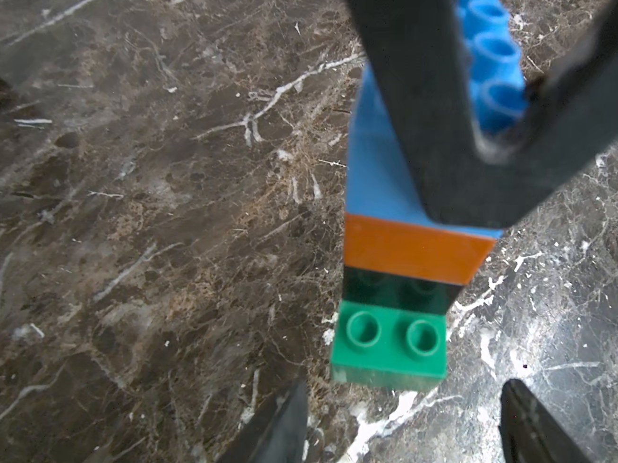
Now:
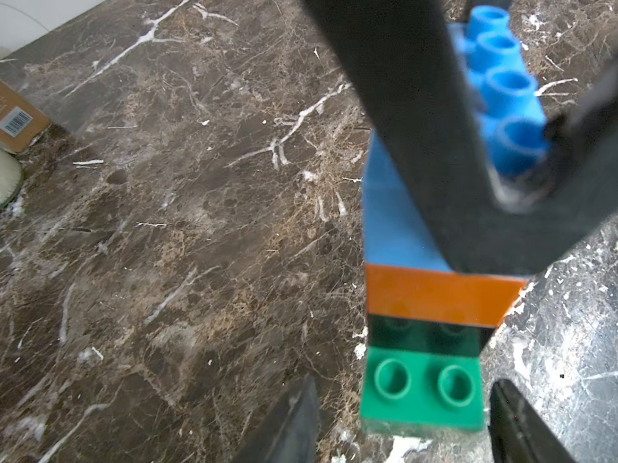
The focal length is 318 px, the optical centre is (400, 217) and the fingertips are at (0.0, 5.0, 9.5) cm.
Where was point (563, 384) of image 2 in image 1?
[526, 374]
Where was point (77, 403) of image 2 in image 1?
[10, 384]
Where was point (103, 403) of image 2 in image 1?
[42, 384]
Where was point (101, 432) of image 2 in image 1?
[38, 415]
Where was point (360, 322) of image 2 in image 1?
[330, 307]
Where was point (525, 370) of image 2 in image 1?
[491, 359]
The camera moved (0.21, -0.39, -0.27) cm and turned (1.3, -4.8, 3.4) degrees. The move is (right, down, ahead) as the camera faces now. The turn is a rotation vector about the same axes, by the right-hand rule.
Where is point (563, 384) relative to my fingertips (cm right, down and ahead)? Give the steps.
Same point in image 1: (526, 374)
Lens distortion: small
With the camera's turn undone = (526, 374) rotated by (-1.3, 4.8, -3.4) degrees = (570, 381)
Disparity in x = 570 - 563 = 7 px, too small to triangulate
Estimated depth ≈ 22.4 cm
Right of the camera ≈ 11.5 cm
Down from the camera ≈ 11.1 cm
From the fingertips = (right, down, depth) - fingertips = (11.5, 11.1, 22.4) - (0.0, 5.0, 9.5) = (11.5, 6.1, 12.9) cm
Between the fingers? no
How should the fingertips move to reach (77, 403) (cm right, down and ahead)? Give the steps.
Same point in image 1: (10, 384)
Lens distortion: small
With the camera's turn undone = (10, 384) rotated by (-1.3, 4.8, -3.4) degrees = (76, 398)
Disparity in y = 398 - 403 = -5 px, too small to triangulate
Estimated depth ≈ 21.1 cm
Right of the camera ≈ -21.6 cm
Down from the camera ≈ 11.6 cm
From the fingertips = (right, down, depth) - fingertips = (-21.6, 11.6, 21.1) - (0.0, 5.0, 9.5) = (-21.6, 6.6, 11.6) cm
Between the fingers? no
